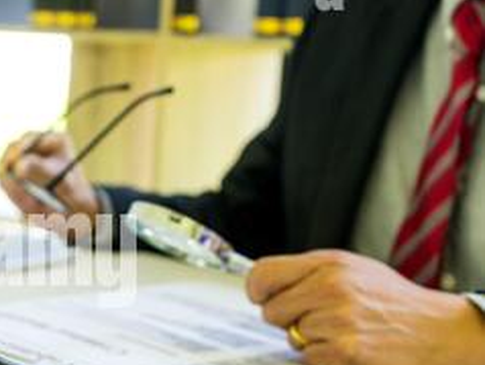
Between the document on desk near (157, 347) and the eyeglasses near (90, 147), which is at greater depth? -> the eyeglasses
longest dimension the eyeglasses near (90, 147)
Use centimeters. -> 14.3 cm
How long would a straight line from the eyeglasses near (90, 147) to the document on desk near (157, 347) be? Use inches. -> 10.9 in
